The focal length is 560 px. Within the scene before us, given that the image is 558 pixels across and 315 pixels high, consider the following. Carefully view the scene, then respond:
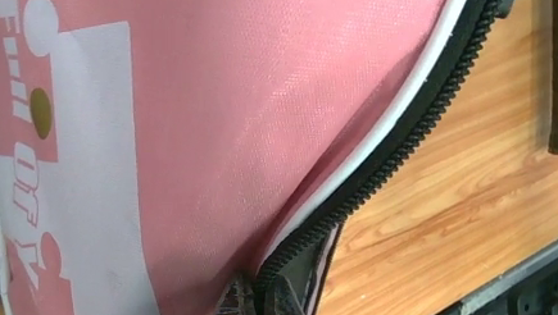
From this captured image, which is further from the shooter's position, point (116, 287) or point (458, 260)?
point (458, 260)

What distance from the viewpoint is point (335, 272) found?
12.53 inches

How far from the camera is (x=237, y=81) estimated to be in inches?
4.81

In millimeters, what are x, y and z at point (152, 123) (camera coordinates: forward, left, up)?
(135, 31, 8)

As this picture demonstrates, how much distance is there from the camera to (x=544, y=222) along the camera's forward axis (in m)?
0.44

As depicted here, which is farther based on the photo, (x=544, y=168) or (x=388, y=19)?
(x=544, y=168)

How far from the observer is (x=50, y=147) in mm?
158

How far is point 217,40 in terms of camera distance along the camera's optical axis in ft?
0.40

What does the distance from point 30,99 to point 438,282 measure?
0.29 m

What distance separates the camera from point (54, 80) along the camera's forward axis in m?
0.15

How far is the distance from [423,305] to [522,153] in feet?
0.46

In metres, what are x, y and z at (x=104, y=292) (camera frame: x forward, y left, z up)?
(0.155, 0.050, -0.039)

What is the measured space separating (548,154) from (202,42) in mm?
383

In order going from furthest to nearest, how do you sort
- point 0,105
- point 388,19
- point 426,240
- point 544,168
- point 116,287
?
point 544,168 > point 426,240 > point 0,105 > point 116,287 > point 388,19

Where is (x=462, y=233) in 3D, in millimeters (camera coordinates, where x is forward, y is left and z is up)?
(383, -126, -53)

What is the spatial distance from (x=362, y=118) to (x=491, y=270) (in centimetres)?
32.7

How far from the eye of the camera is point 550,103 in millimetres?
431

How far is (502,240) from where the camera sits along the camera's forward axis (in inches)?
16.11

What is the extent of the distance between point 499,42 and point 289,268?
0.31 metres

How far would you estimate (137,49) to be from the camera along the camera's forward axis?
13.3 centimetres

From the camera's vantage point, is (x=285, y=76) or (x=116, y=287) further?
(x=116, y=287)

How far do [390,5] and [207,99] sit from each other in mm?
44

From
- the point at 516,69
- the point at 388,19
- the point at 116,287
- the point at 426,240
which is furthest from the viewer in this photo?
the point at 516,69
